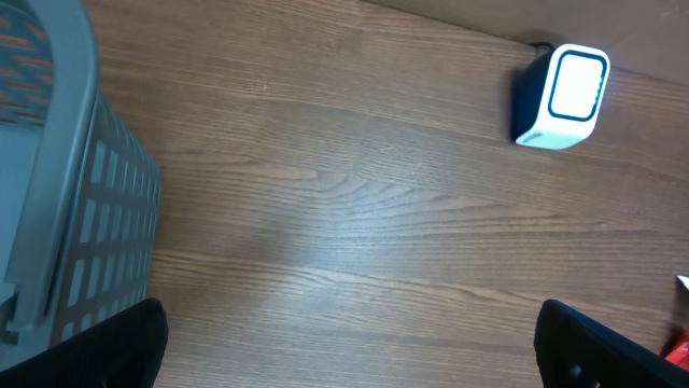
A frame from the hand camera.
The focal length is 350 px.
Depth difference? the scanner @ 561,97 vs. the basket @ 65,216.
32.2 centimeters

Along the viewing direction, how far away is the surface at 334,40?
49.1 centimeters

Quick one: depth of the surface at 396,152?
48.9 centimeters

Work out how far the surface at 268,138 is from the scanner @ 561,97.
39.4 centimeters

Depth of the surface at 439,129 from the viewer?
50.8 centimeters

